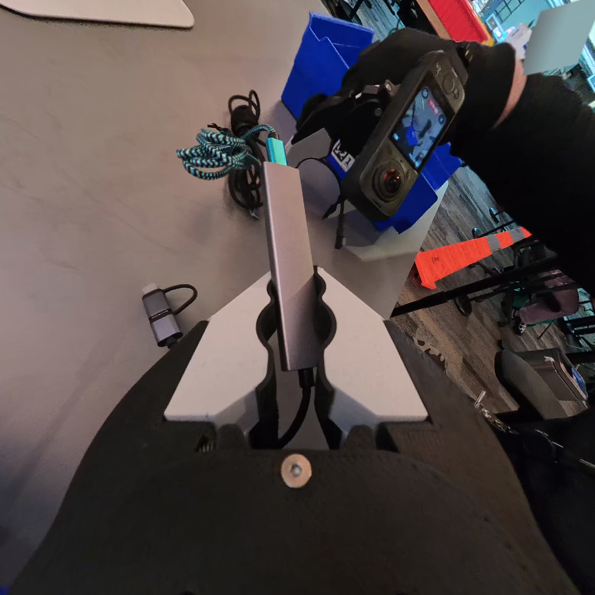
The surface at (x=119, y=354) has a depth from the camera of 0.177 m.
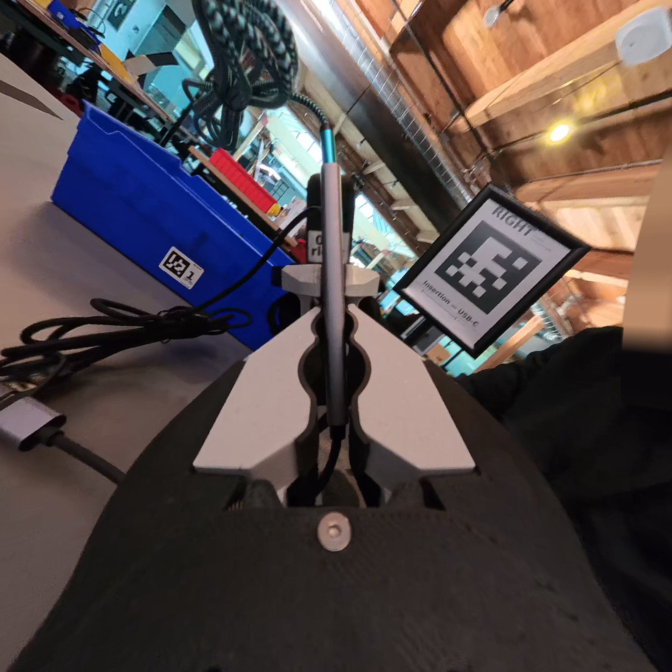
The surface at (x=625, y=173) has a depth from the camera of 2.737 m.
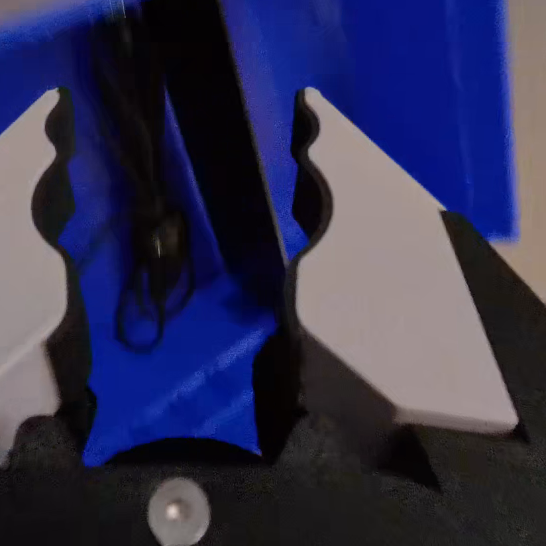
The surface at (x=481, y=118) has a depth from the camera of 0.306 m.
